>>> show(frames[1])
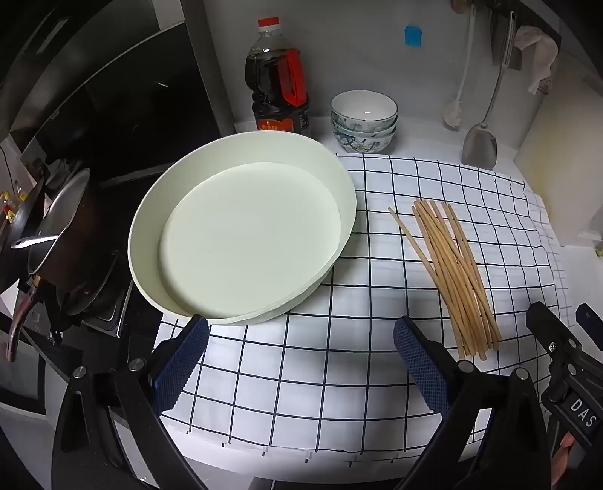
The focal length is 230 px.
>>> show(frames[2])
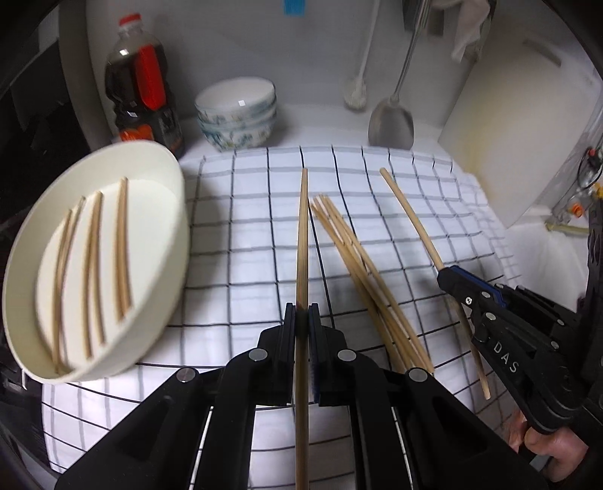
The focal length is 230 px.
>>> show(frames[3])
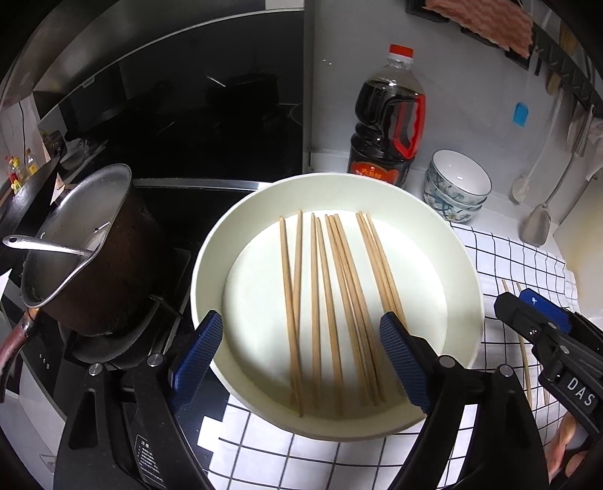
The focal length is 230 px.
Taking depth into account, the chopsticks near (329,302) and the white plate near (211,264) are 0.128m apart.
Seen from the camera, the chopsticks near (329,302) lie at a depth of 0.239m.
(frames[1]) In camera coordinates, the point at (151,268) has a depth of 0.257m.
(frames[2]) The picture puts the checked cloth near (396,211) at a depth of 0.292m.
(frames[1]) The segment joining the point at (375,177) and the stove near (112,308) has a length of 0.474m.
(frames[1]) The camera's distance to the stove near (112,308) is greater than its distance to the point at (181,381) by 0.194m.
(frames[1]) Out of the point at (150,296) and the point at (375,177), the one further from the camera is the point at (375,177).
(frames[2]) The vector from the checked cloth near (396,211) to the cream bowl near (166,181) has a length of 0.297m.
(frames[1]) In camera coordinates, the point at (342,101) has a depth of 0.342m.
